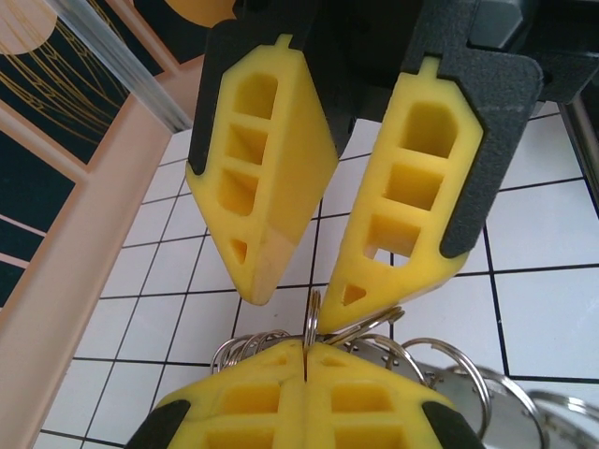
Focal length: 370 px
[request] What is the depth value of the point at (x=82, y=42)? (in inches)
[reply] 27.6 in
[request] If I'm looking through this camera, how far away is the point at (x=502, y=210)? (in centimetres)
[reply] 39.8 cm
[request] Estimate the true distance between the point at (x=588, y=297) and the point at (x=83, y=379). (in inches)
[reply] 24.9 in
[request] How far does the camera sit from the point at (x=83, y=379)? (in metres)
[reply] 0.541 m
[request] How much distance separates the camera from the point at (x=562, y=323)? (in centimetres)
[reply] 31.9 cm
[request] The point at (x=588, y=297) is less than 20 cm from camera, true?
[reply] No
